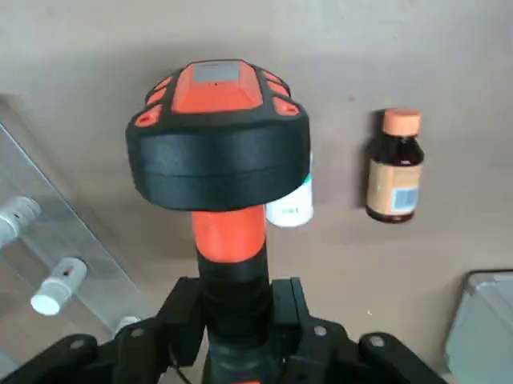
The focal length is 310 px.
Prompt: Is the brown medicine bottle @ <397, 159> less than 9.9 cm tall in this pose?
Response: Yep.

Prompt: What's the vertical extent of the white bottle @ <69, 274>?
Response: 5.9 cm.

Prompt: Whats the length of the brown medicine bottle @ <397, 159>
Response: 10.2 cm.

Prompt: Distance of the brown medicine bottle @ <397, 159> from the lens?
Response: 26.3 cm.

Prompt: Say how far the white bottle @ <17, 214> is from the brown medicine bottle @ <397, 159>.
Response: 35.1 cm.

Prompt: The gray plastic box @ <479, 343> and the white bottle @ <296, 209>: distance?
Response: 28.2 cm.

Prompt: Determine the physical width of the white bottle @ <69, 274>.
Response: 3.0 cm.

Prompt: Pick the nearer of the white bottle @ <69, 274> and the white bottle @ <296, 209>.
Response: The white bottle @ <296, 209>.

